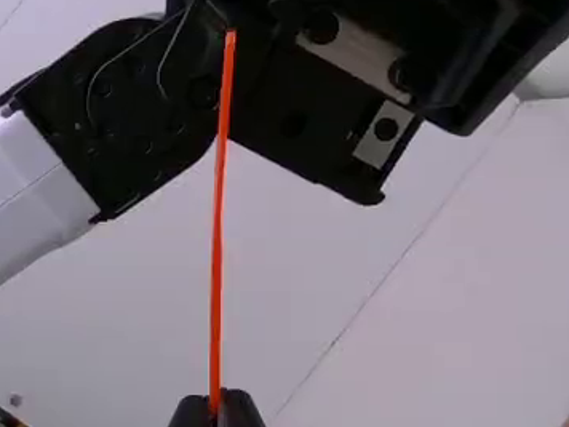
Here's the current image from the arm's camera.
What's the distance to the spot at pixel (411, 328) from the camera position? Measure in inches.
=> 30.2in
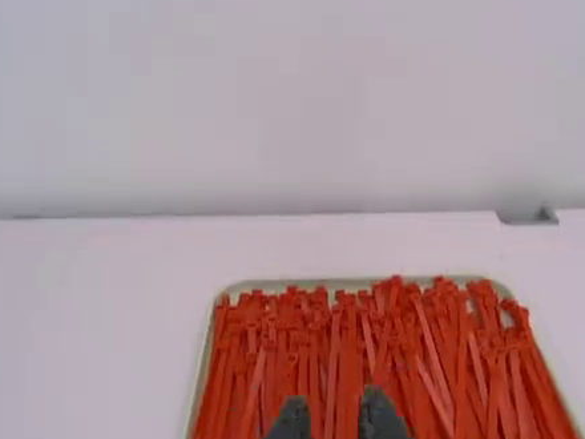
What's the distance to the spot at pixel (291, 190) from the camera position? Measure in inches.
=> 23.5in
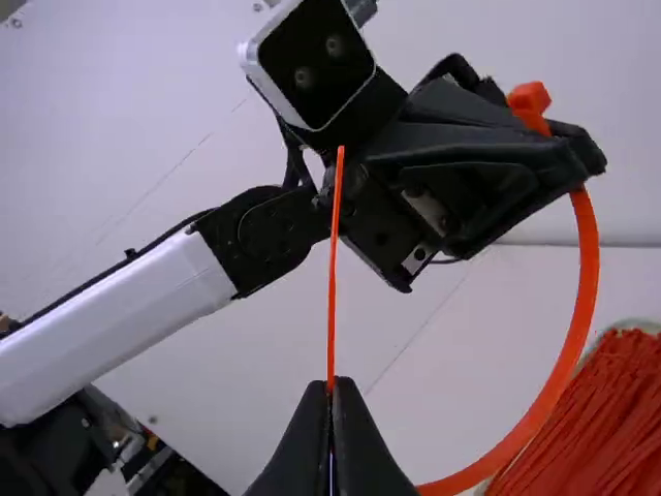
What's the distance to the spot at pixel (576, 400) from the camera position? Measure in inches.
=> 18.3in
